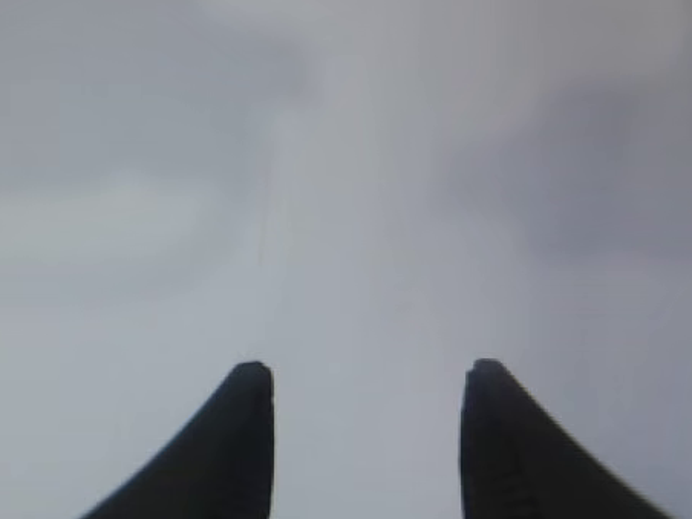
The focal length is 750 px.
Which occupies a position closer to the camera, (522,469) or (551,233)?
(522,469)

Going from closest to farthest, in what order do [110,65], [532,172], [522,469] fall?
1. [522,469]
2. [110,65]
3. [532,172]

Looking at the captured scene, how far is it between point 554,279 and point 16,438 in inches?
7.73

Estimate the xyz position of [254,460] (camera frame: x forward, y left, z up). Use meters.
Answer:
(0.104, 0.012, -0.027)

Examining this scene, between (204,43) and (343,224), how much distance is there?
0.078 meters

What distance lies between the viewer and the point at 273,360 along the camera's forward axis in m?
0.269

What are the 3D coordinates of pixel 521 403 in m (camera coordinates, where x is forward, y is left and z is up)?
(0.103, -0.024, -0.019)

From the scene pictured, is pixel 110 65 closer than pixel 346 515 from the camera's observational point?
Yes

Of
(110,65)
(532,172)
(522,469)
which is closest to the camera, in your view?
(522,469)

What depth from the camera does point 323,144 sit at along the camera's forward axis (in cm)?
26.1

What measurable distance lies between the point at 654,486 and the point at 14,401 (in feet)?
0.771

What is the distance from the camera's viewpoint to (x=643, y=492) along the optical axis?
29.4 cm

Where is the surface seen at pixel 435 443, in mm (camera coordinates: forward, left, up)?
(281, -33, -67)

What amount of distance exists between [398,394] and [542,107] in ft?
0.381

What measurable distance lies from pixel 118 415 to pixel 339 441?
0.254 feet

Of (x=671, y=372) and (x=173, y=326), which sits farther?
(x=671, y=372)

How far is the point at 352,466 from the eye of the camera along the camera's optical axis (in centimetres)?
27.8

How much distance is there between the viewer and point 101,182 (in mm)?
253

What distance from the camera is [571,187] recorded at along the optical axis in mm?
275

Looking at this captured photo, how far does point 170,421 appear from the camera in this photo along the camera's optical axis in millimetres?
267

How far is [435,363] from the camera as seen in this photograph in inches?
10.90

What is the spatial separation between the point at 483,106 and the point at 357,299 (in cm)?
8.2

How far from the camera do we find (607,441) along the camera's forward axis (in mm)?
289
